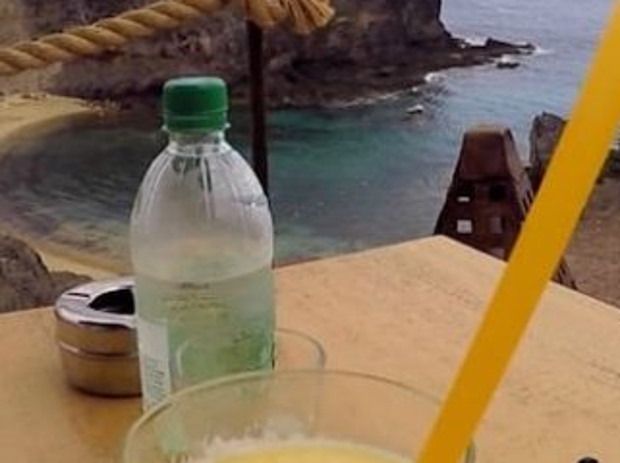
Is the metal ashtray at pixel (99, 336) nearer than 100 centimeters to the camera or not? Yes
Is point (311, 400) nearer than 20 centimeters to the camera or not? No
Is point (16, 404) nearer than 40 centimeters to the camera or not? No
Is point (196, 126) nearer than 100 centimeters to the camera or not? Yes
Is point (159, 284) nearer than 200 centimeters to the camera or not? Yes
